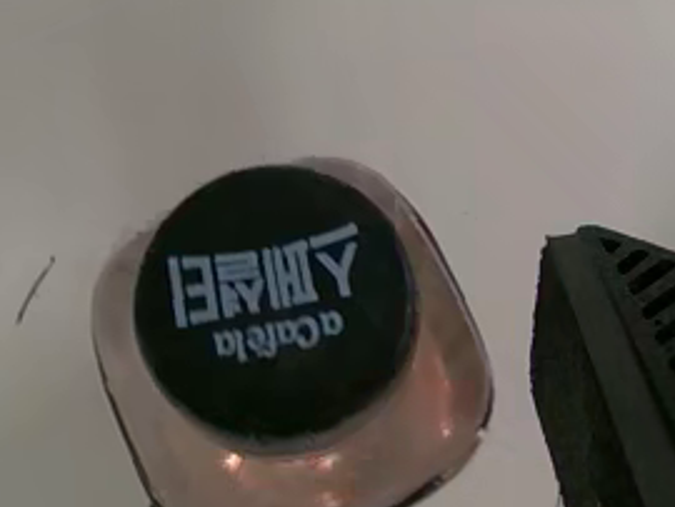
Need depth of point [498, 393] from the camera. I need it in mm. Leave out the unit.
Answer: 296
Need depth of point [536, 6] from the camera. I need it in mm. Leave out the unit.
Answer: 325
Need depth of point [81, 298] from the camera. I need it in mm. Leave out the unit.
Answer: 299
